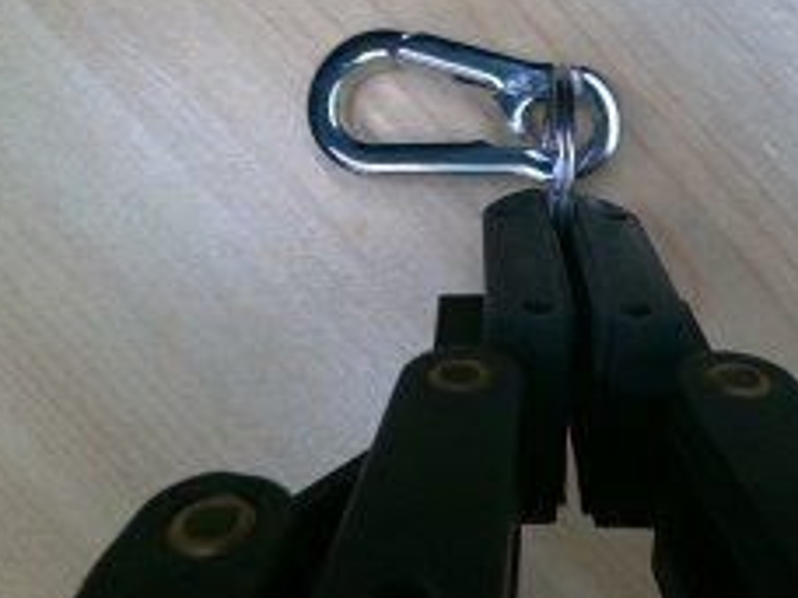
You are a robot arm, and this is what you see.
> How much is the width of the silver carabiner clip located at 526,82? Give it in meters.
0.020
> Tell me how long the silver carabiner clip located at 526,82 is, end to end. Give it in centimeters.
4.9
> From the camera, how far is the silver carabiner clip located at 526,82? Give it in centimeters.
11.7
